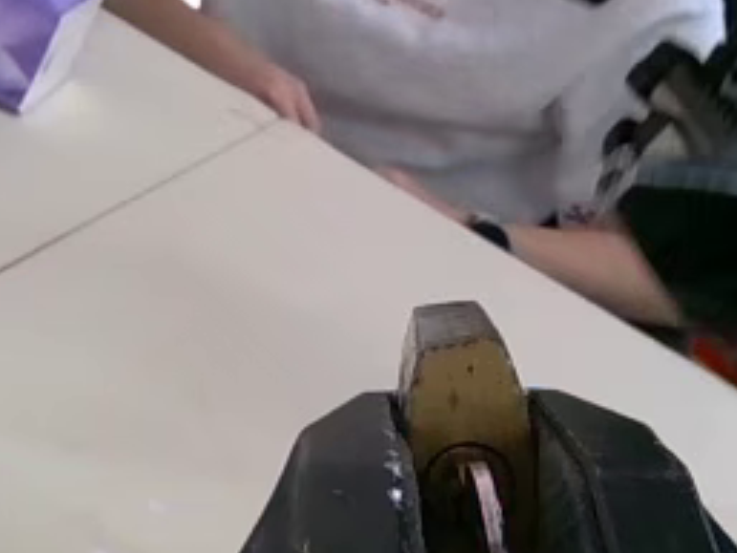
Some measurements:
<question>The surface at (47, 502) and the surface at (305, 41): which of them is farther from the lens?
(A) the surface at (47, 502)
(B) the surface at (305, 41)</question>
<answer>B</answer>
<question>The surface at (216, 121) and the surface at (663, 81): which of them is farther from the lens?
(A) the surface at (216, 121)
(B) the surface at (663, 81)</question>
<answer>A</answer>
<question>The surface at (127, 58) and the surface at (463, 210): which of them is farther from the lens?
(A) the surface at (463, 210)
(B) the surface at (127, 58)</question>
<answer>A</answer>
